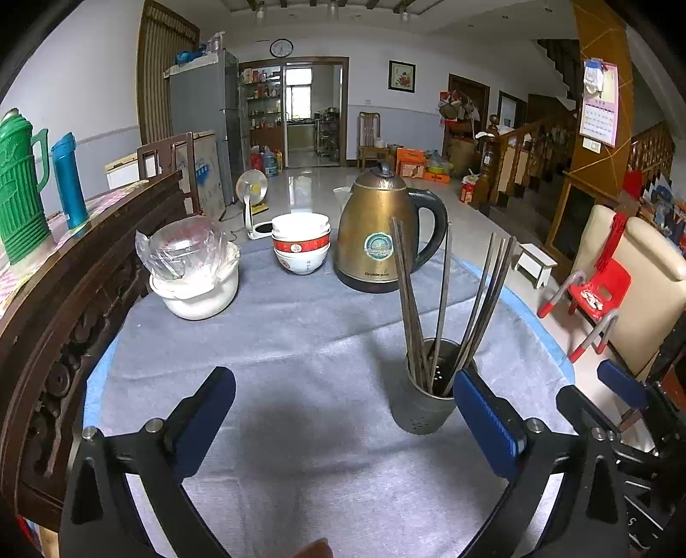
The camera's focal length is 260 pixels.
Distance from camera: which is greater, pixel (469,150) or pixel (553,270)?
pixel (469,150)

From where this photo was taken, how far away is pixel (219,157)?
2.20 m

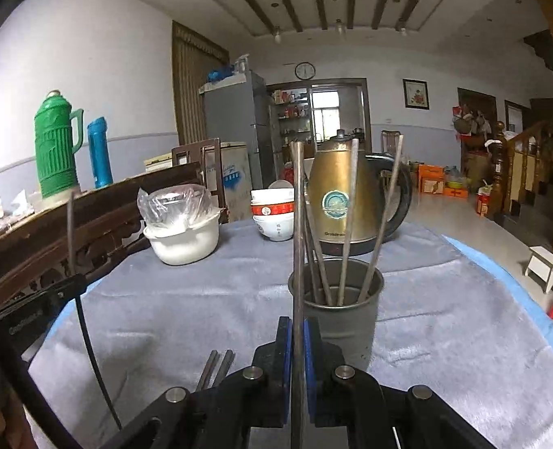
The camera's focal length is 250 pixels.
Distance from camera: which is greater, pixel (479,116) or pixel (250,442)?
pixel (479,116)

From where this photo was taken, how far away is pixel (458,197)?
3.22 m

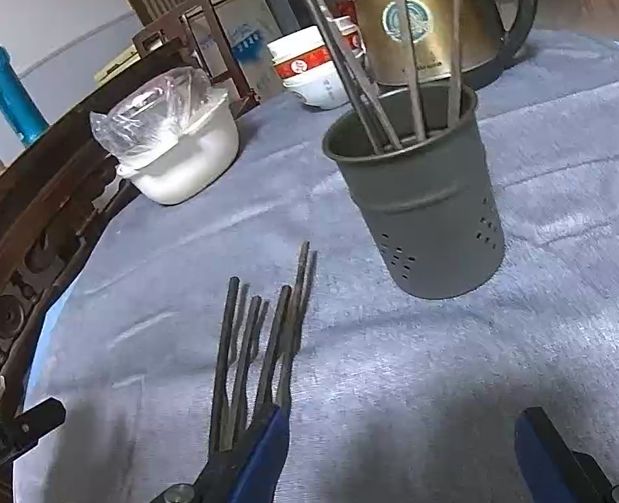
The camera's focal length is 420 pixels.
Distance from camera: which is greater, pixel (601,311) or pixel (126,467)?
pixel (126,467)

From where this photo was taken, how far away is pixel (609,499)?
0.06 m

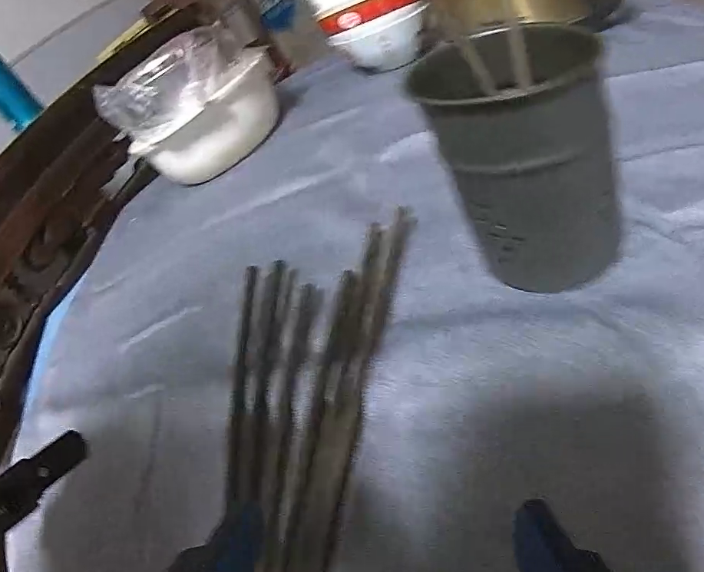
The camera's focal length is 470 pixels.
Distance from camera: which is greater, pixel (200,305) or pixel (426,239)?
pixel (200,305)

From where this photo was taken, how far away is pixel (20,282)?
0.49 m

